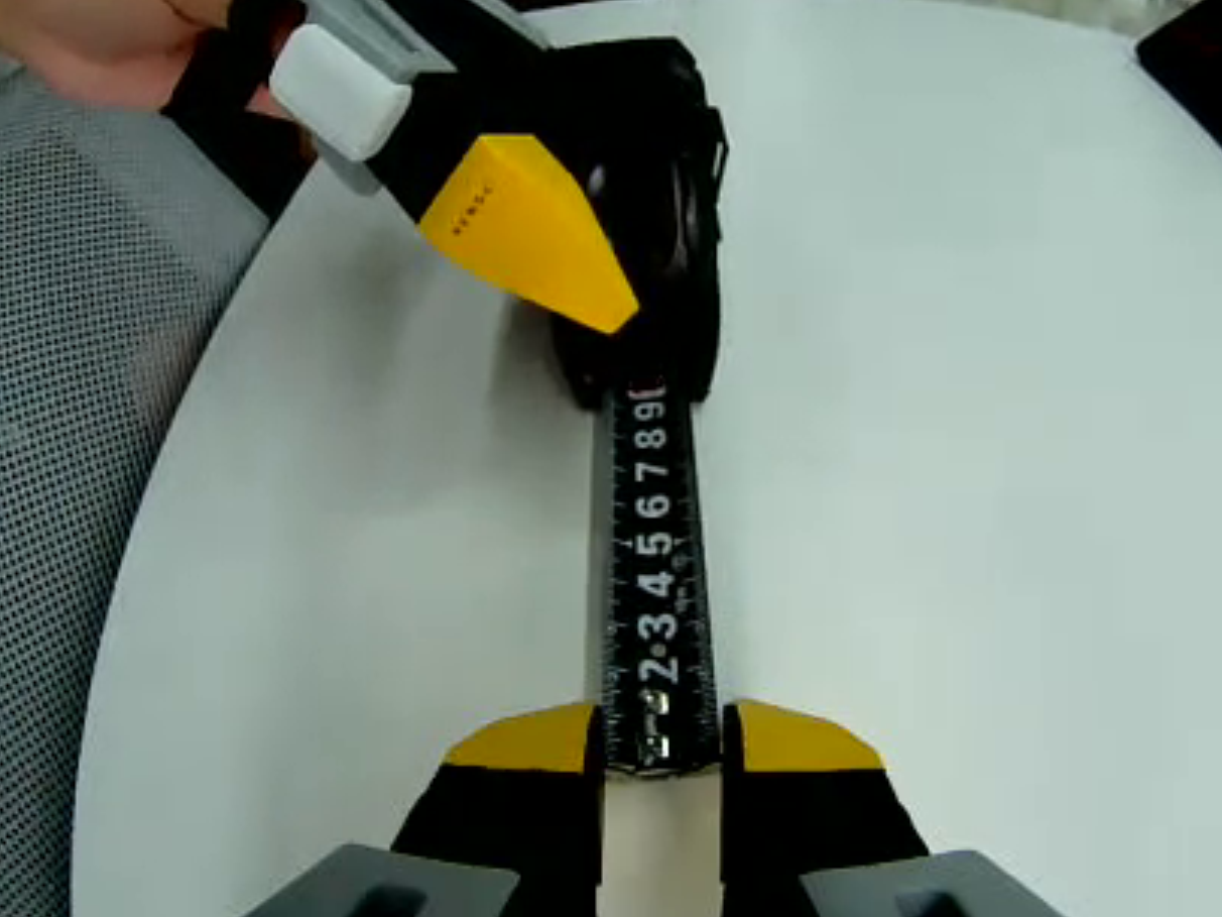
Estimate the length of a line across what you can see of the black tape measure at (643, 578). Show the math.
Real size ≈ 2.1 cm
Endpoints: (609, 578), (706, 578)
Apparent size = 706 − 609 = 97 px
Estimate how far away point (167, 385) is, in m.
0.222
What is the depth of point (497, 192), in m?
0.135
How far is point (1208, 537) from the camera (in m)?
0.142
